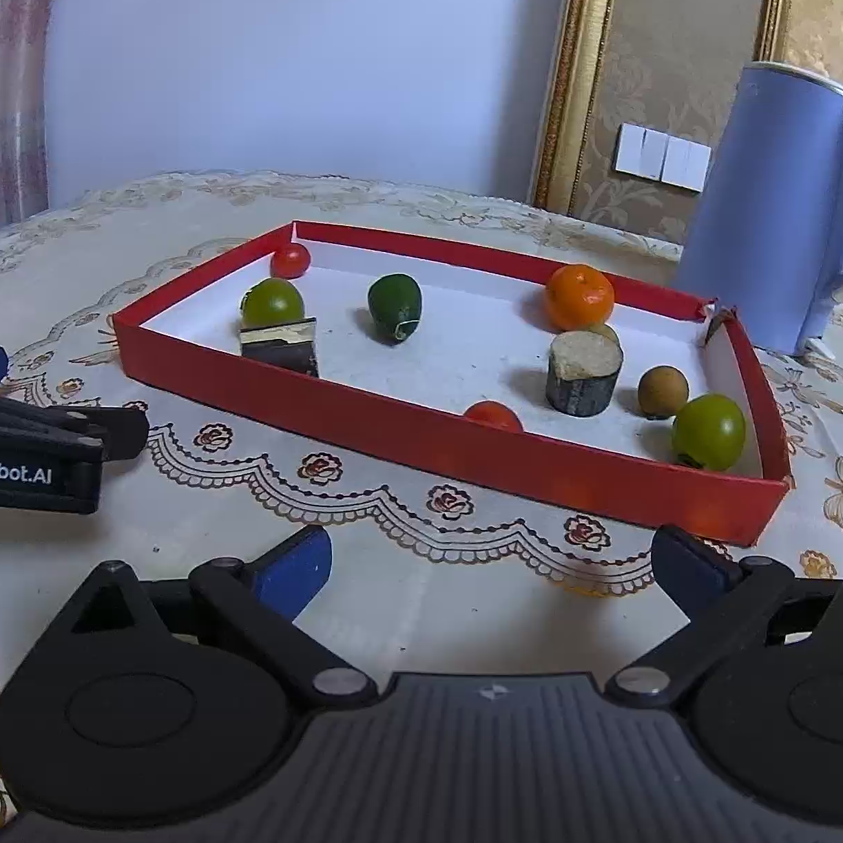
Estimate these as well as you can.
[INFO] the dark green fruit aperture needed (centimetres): 3.0
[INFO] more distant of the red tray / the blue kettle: blue kettle
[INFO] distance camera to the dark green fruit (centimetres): 26.8
